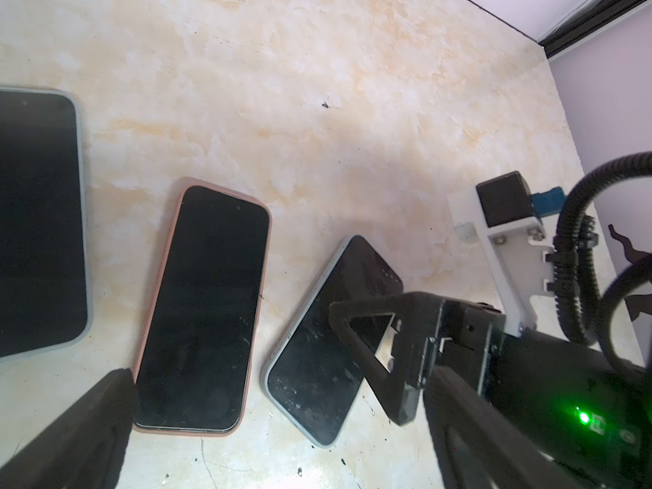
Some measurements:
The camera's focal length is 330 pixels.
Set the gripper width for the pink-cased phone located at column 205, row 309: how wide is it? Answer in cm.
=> ~7.1 centimeters.
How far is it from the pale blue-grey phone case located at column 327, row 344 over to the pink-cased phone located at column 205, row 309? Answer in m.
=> ~0.102 meters.
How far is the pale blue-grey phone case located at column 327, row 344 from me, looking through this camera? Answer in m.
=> ~0.258 meters.
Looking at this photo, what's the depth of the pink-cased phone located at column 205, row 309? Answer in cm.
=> ~22.2 centimeters.
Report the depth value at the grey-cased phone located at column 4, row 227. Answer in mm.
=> ~185 millimeters.
